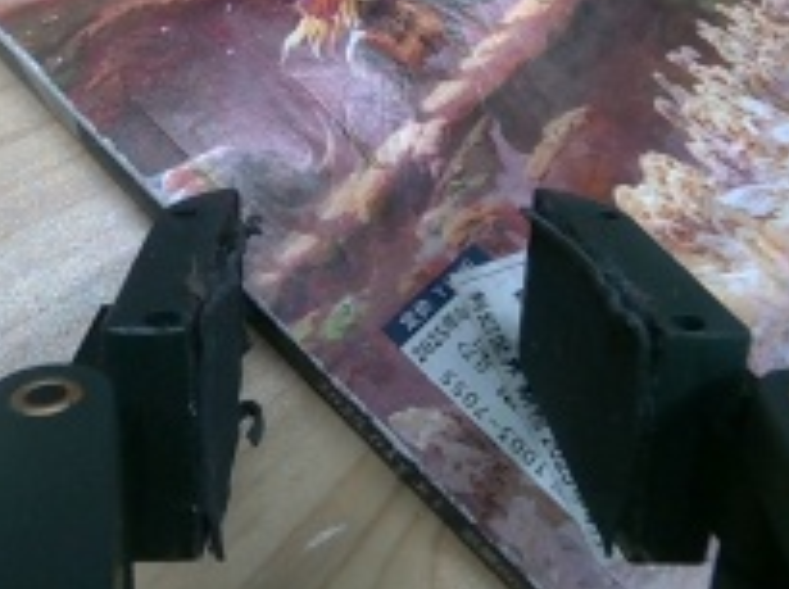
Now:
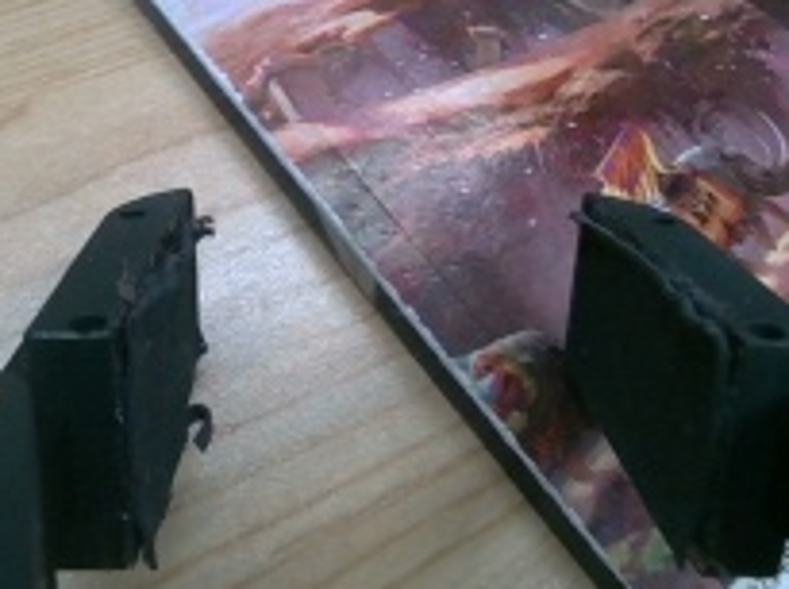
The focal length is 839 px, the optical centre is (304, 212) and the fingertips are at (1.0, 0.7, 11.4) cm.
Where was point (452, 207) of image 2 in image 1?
[151, 45]
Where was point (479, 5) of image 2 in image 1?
out of view
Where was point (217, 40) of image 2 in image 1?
out of view
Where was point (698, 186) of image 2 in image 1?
[399, 8]
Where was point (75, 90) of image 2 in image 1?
out of view
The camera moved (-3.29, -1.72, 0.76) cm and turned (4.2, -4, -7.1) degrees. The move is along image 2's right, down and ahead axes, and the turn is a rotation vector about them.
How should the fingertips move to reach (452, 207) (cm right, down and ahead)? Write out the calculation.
Same point in image 1: (151, 45)
Lens distortion: small
Corrected for the turn = (151, 45) rotated by (-4.2, 4, 7.1) degrees = (230, 96)
Disparity in x = 230 - 452 = -222 px
Pixels from centre = 230 - 304 = -74 px
Depth = (focal length * move right - pixels from centre * move ahead) / disparity = (839 * (-3.29) - (-74) * 0.76) / (-222) = (-2760.31 - (-56.24)) / (-222) = -2704.07 / (-222) = 12.2 cm
Right of the camera = (x - centre x) * depth / focal length = (452 - 304) * 12.2 / 839 = 2.2 cm
Down from the camera = (y - centre y) * depth / focal length = (207 - 212) * 12.2 / 839 = -0.1 cm
From the fingertips = (right, down, depth) - fingertips = (2.2, -0.1, 12.2) - (1.0, 0.7, 11.4) = (1.2, -0.8, 0.8) cm
Is that point where the fingertips would close? maybe
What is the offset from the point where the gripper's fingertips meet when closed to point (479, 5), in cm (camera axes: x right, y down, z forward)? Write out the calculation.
Same point in image 1: out of view, so can't triangulate
Depth: about 14.4 cm
Right of the camera = (x - centre x) * depth / focal length = (479 - 304) * 14.4 / 839 = 3.0 cm
Down from the camera = (y - centre y) * depth / focal length = (5 - 212) * 14.4 / 839 = -3.6 cm
From the fingertips = (right, down, depth) - fingertips = (3.0, -3.6, 14.4) - (1.0, 0.7, 11.4) = (2.0, -4.3, 3.0) cm
Is that point where the fingertips would close? no
